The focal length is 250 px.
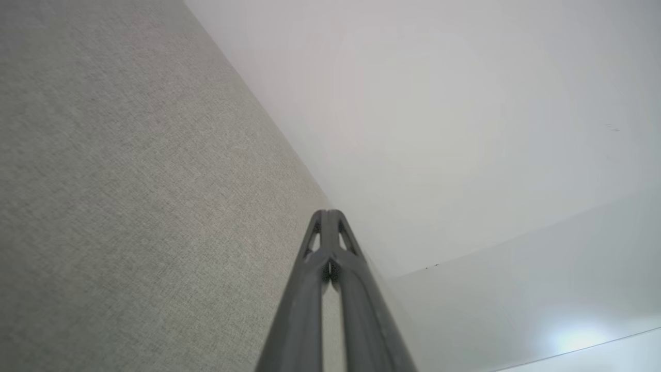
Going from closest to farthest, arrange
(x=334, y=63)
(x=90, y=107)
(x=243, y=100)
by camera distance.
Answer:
(x=90, y=107), (x=243, y=100), (x=334, y=63)

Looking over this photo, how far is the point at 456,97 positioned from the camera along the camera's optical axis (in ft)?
1.83

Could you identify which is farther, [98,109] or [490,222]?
[490,222]

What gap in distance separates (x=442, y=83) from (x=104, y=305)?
61.1cm

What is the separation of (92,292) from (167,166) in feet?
0.33

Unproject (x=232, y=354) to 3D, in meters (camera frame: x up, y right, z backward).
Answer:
(-0.132, -0.073, -0.185)

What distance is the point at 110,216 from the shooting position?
0.510ft

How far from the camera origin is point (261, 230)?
0.870 ft

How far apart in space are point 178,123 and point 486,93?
581mm

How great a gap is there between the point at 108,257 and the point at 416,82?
56.8cm

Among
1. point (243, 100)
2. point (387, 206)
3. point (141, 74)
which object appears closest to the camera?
point (141, 74)

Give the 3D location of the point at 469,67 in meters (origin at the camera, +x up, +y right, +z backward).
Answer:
(0.223, 0.284, -0.519)

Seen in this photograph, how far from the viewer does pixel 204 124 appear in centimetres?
26.6

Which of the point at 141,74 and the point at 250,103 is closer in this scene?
the point at 141,74

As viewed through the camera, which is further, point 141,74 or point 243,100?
point 243,100

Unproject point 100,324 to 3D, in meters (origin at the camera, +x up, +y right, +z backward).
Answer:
(-0.081, -0.126, -0.131)

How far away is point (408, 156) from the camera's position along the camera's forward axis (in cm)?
63.9

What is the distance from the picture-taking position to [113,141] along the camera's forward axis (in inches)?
6.95

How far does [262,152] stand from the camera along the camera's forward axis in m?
0.34

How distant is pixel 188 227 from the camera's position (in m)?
0.20

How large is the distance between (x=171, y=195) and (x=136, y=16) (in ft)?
0.68

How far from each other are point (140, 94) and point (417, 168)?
0.59 meters

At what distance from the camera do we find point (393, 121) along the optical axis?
595mm
